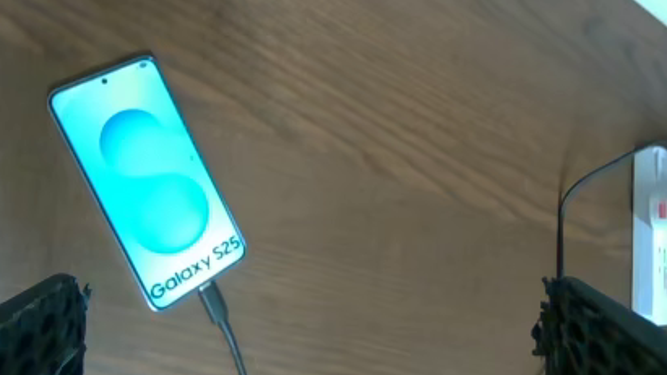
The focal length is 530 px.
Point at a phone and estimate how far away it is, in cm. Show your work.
Position in the image: (114, 109)
Endpoints: (96, 71), (202, 283)
Size in pixels = sqrt((202 - 96)**2 + (283 - 71)**2) = 237 px
Actual size ~ 14.6 cm
Depth = focal length * actual size / size in pixels = 530 * 14.6 / 237 = 32.6 cm
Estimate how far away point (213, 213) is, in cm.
34.1
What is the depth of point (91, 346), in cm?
30.2
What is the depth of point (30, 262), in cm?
29.2
